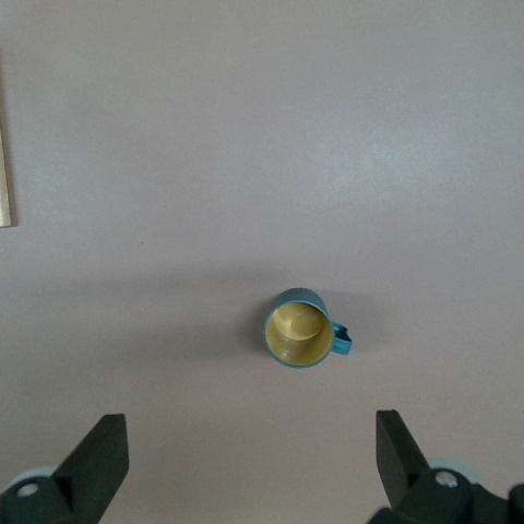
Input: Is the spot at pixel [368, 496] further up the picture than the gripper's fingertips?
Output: no
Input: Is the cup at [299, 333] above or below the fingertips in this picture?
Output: above
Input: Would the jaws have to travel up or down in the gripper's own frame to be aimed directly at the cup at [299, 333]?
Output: down
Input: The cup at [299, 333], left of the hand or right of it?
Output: right
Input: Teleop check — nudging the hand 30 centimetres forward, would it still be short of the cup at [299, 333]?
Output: yes
